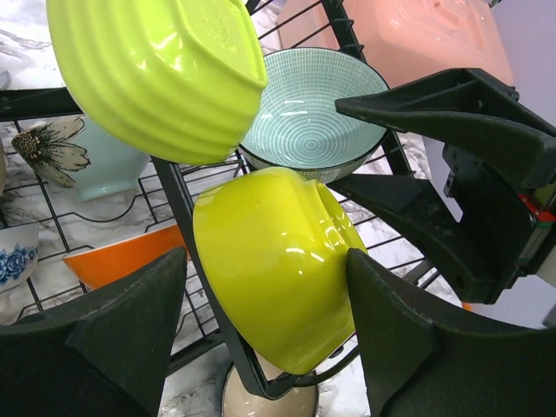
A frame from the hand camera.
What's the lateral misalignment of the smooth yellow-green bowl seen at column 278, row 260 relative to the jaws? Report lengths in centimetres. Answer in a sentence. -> The left/right gap between the gripper fingers and the smooth yellow-green bowl measures 0.6 cm to the right.
